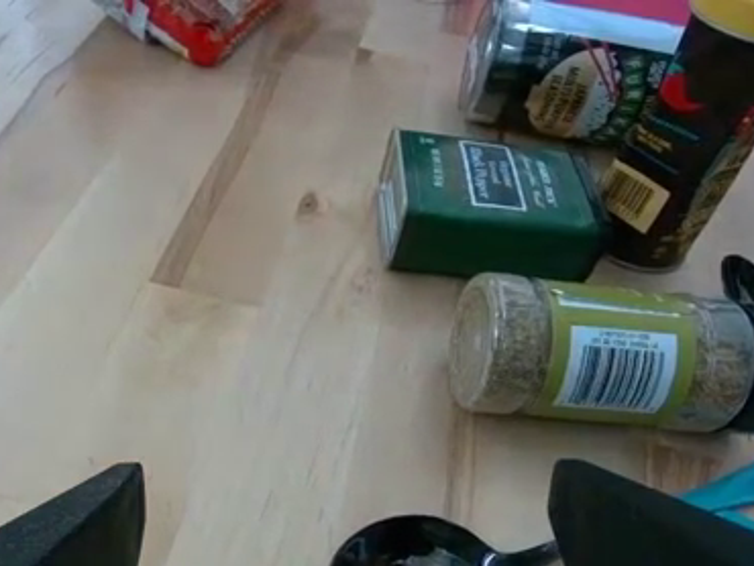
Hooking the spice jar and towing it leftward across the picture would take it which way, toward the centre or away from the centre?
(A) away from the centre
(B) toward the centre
B
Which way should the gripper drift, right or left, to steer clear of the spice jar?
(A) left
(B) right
A
